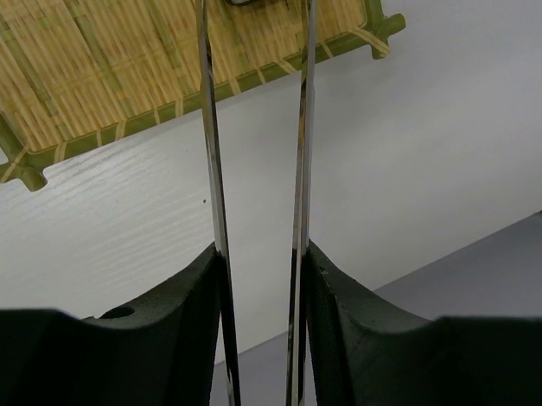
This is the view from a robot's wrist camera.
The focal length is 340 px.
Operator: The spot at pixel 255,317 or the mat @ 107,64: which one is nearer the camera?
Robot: the mat @ 107,64
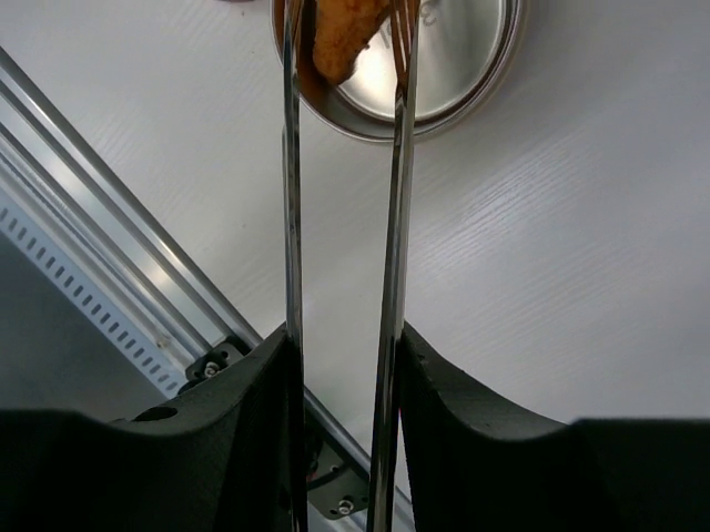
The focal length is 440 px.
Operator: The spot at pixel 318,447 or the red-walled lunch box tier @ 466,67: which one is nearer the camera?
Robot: the red-walled lunch box tier @ 466,67
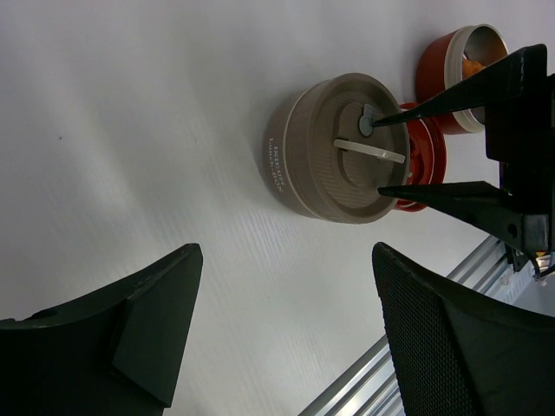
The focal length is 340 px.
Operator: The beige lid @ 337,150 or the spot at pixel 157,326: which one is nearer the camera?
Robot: the spot at pixel 157,326
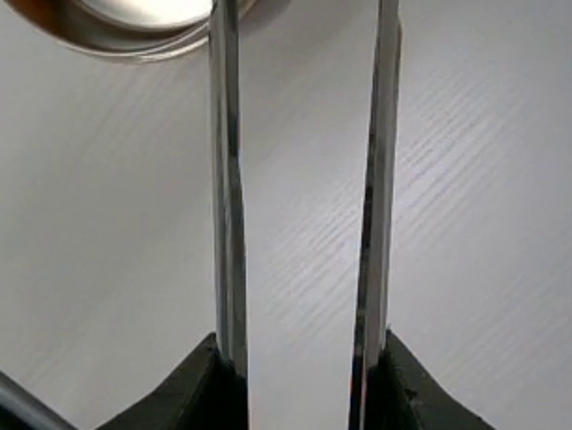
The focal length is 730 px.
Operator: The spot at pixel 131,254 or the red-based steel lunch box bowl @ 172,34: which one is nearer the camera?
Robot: the red-based steel lunch box bowl @ 172,34
